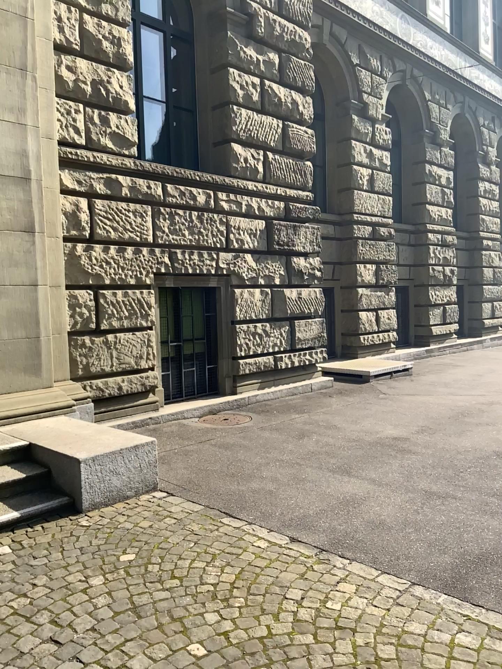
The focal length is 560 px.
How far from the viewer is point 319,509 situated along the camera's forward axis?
12.8ft

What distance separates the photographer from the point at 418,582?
2.95m

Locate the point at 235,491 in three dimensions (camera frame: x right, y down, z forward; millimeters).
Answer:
(-112, 1256, 4270)

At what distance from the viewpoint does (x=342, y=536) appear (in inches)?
138

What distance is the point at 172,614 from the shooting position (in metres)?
2.68

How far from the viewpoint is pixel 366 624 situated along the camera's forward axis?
102 inches

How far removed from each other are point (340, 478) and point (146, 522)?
1.60 meters

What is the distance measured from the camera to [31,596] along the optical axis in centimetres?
288

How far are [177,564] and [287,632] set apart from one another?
0.86m

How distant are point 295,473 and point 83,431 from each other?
70.5 inches

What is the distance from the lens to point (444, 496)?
13.5 feet

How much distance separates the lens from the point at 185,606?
2.74m

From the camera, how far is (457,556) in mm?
3234

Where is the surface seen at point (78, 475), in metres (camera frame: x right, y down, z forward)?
(-1.24, 1.07, 4.02)

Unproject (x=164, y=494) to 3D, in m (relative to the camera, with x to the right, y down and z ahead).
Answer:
(-0.67, 1.31, 4.38)
